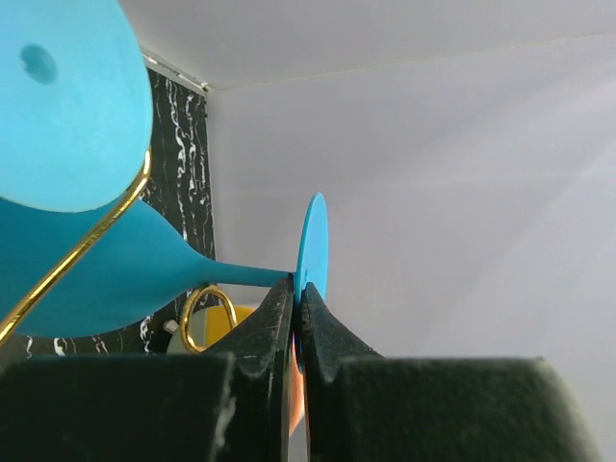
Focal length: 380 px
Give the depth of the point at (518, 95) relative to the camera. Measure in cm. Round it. 68
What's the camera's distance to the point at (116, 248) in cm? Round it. 15
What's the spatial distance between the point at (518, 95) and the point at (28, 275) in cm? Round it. 79
